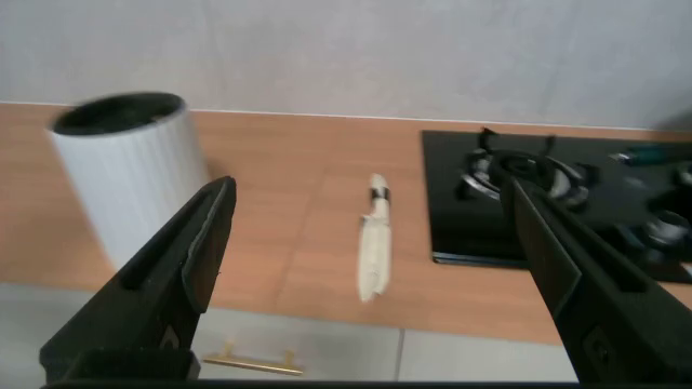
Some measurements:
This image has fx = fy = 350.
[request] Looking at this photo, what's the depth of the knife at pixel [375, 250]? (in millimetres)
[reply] Approximately 467 mm.
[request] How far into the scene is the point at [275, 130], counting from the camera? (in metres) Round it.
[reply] It's about 0.79 m away.
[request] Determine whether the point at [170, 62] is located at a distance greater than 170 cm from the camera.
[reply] no
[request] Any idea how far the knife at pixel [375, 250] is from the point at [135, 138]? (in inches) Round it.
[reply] Best guess: 12 in.
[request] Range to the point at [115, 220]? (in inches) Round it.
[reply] It's 16 in away.
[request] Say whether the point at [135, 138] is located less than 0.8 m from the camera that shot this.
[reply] yes
